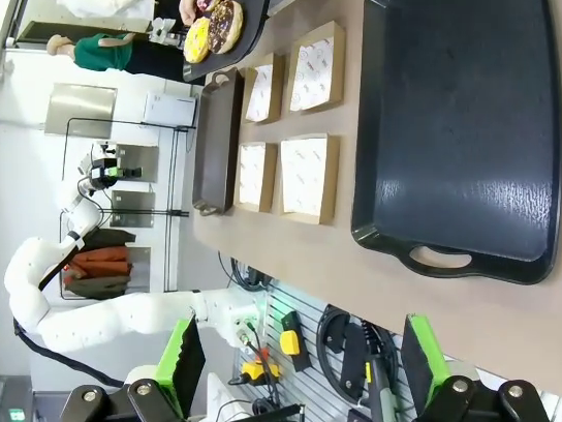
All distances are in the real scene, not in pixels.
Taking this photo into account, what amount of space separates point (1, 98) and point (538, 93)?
4.339 metres

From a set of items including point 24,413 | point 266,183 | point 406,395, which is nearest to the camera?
point 406,395

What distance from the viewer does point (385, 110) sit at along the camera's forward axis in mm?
492

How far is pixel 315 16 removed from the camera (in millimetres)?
662

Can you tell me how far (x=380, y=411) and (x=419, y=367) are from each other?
60.1 centimetres

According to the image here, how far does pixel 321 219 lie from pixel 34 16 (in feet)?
15.034

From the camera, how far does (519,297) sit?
1.056ft

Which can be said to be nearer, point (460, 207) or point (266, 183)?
point (460, 207)

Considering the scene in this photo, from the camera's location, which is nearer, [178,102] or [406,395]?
[406,395]

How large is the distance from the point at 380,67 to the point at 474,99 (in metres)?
0.168

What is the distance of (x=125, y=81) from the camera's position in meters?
3.689

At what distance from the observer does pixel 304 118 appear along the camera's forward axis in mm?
679

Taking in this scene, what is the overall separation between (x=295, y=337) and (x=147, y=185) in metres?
3.488

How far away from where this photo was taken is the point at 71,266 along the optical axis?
3.491m

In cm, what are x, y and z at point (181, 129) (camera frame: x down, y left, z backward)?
(-91.4, 112.3, -406.5)

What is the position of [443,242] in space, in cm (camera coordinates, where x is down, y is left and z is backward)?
(3.6, -18.9, -40.7)

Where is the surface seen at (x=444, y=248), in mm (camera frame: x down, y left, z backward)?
(43, -189, -404)

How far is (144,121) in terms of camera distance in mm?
3822

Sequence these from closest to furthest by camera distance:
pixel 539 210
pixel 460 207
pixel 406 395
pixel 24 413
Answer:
pixel 539 210
pixel 460 207
pixel 406 395
pixel 24 413

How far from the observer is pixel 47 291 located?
3.462m

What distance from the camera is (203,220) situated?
45.16 inches

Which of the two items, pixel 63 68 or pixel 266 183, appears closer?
pixel 266 183

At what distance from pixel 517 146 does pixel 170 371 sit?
0.372m
